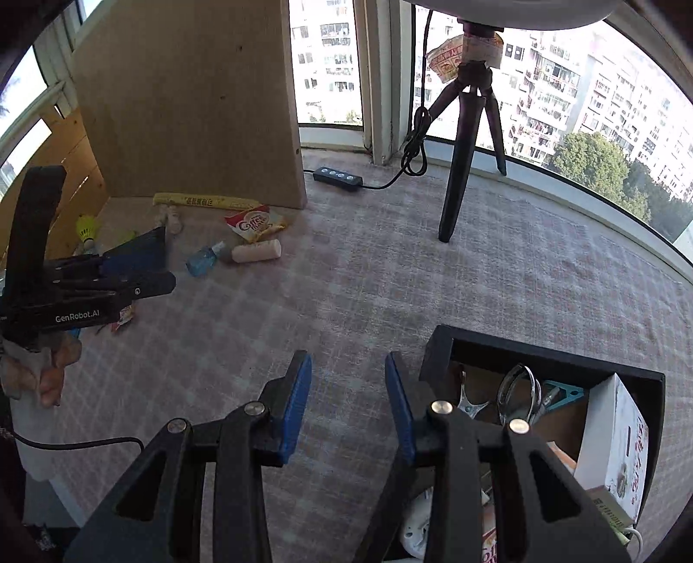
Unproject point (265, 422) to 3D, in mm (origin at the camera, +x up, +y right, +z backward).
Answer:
(-42, -26, -73)

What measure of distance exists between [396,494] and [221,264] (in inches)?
11.14

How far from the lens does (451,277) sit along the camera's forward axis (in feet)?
0.822

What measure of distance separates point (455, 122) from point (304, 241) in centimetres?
27.2

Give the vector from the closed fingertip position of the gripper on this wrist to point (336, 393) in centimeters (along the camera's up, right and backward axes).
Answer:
(-5.0, -1.0, -8.1)

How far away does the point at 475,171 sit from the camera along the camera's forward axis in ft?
1.032

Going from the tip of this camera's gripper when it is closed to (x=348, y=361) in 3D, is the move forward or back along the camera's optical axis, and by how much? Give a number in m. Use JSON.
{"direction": "forward", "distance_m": 0.093}

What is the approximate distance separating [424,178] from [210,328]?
315 mm

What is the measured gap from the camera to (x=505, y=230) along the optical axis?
0.274m

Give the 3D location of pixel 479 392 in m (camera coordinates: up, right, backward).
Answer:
(-0.088, 0.112, -0.195)

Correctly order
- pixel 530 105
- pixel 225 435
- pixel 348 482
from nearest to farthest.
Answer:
pixel 225 435 → pixel 348 482 → pixel 530 105

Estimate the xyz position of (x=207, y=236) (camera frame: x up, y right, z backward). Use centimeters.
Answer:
(6.7, -18.2, -30.7)

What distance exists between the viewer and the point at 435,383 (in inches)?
6.39

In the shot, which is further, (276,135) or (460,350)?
(276,135)

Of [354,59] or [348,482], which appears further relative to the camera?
[354,59]

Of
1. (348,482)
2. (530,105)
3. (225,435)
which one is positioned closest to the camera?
(225,435)

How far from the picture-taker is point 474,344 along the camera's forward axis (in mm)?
175

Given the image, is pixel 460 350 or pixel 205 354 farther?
pixel 205 354

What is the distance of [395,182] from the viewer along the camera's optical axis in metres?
0.321

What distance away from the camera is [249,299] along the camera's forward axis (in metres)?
0.259

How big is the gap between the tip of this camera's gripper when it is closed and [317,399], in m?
0.100

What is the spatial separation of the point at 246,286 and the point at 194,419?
0.148 metres

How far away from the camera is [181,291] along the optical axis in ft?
0.892

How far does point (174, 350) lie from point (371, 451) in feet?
0.725

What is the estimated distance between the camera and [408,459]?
0.065m

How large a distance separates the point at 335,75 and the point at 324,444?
43.4 centimetres

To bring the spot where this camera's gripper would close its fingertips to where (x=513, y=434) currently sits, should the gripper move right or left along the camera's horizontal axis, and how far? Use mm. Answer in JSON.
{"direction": "right", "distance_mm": 49}
